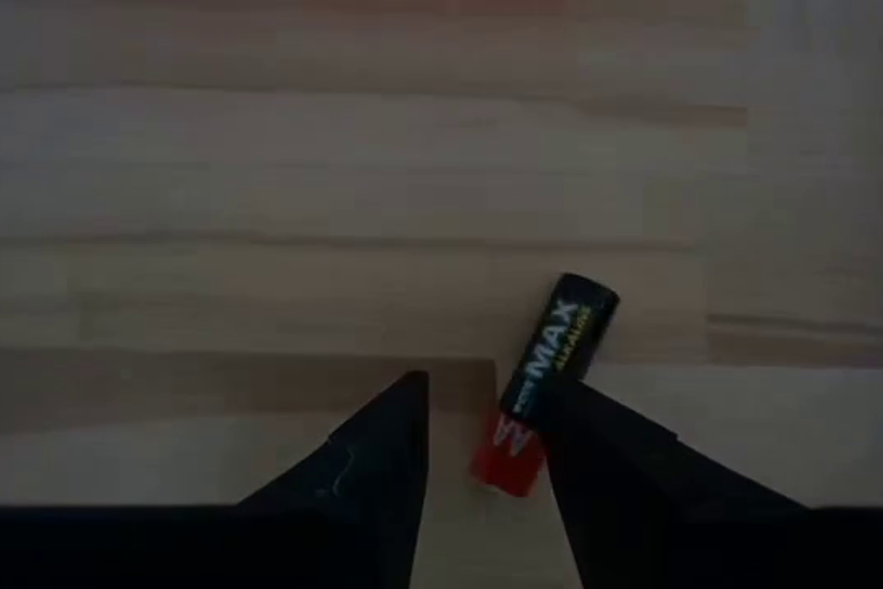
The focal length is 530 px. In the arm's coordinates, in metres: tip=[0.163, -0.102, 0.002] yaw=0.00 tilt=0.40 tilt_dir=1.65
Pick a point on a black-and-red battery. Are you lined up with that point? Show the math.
Black-and-red battery: pixel (563, 364)
Spot straight below the gripper: (485, 378)
Gap right in the image ≈ 0.016 m
Gap up in the image ≈ 0.005 m
Image right, in the arm's axes = (cos(yaw), sin(yaw)) = (cos(0.00), sin(0.00)) = (1.000, 0.000)
Image up, in the arm's axes = (-sin(yaw), cos(yaw)) = (0.000, 1.000)
Move = gap right · image right + gap up · image up = 0.016 · (1.000, 0.000) + 0.005 · (0.000, 1.000) = (0.016, 0.005) m
New position = tip + move = (0.163, -0.102) + (0.016, 0.005) = (0.179, -0.097) m
Distance to move = √(0.016² + 0.005²) = 0.017 m
Lined up (within 0.02 m)? 0.017 < 0.02, so yes
